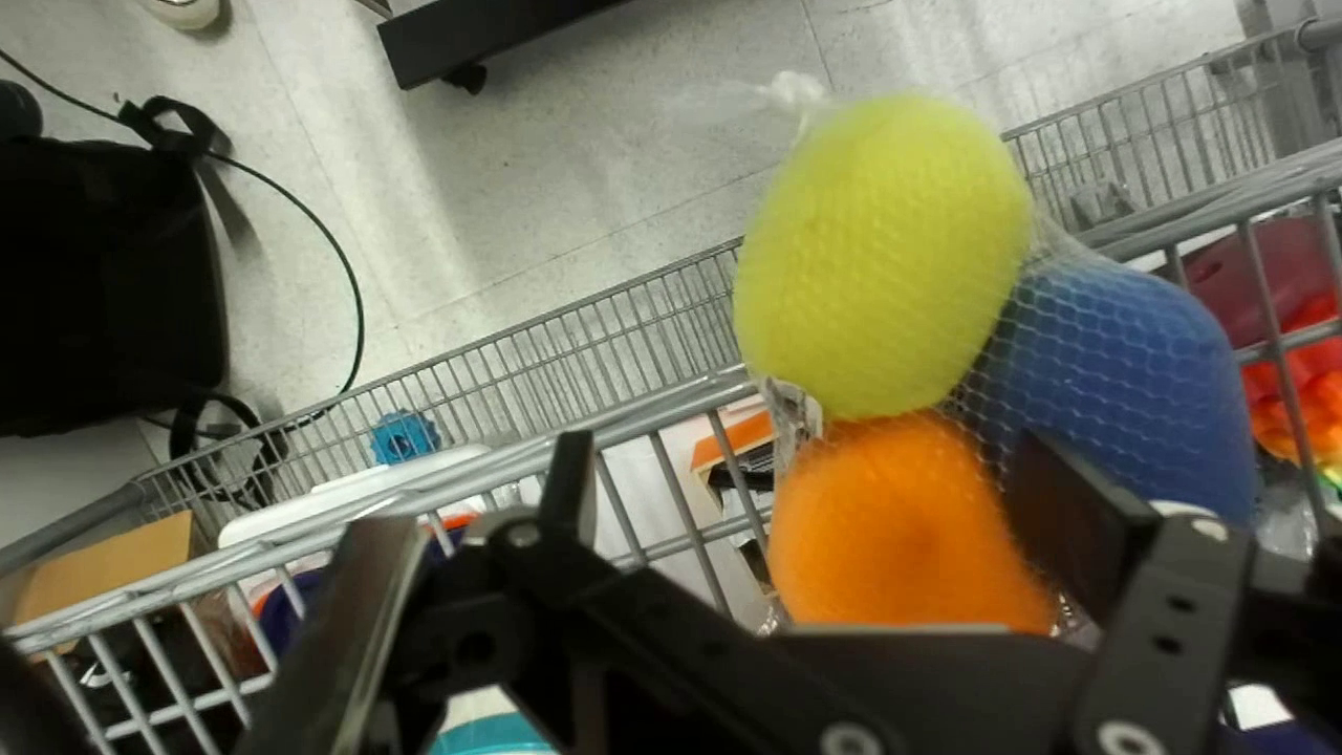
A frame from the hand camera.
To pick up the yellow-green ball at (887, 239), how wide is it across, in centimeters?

6.2 centimeters

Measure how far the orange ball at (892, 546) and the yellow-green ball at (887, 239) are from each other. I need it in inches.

2.9 inches

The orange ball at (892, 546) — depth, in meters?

0.186 meters

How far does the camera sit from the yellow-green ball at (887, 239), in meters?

0.172 meters

